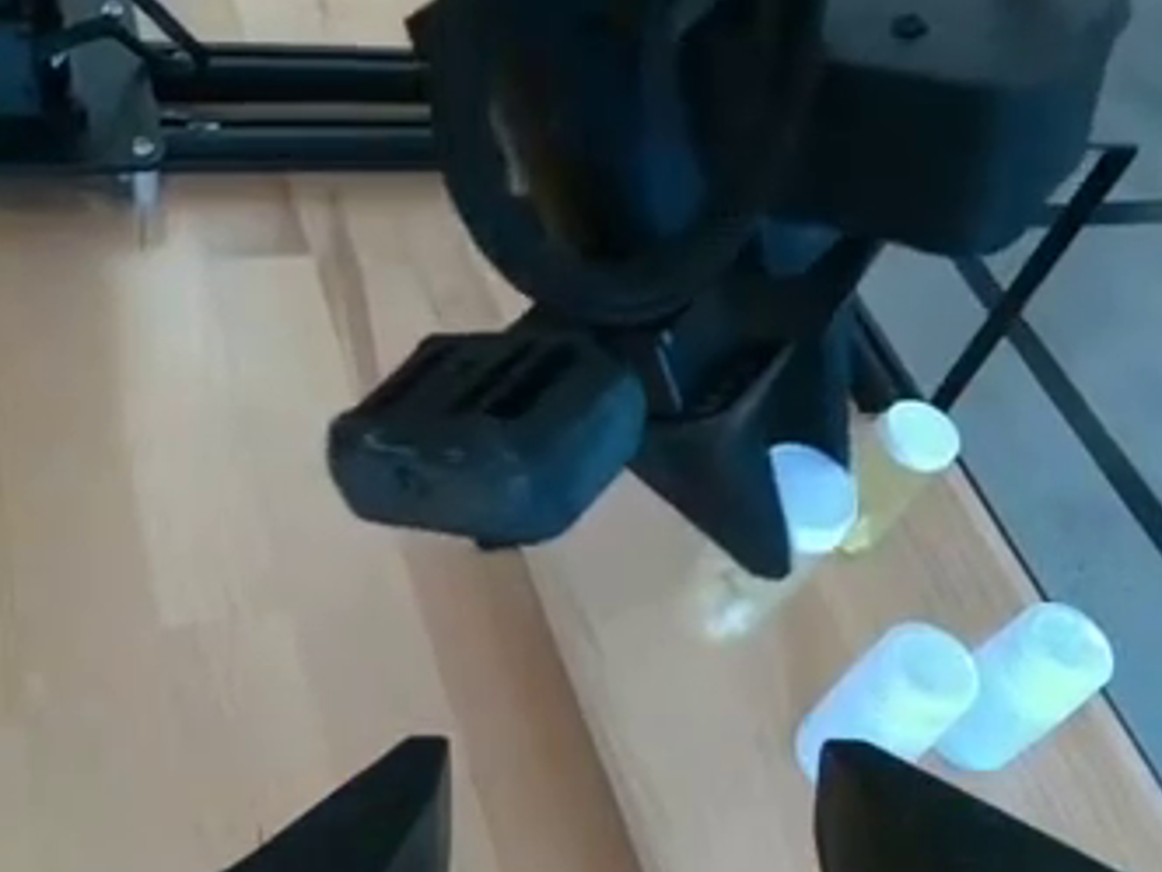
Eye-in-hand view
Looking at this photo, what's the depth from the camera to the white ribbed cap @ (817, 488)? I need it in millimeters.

287

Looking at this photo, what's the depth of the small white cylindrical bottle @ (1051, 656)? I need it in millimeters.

349

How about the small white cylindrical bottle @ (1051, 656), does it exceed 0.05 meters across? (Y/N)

N

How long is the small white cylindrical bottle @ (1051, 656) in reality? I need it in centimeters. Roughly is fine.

7

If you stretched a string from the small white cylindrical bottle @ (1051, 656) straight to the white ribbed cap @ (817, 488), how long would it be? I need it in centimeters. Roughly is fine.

12

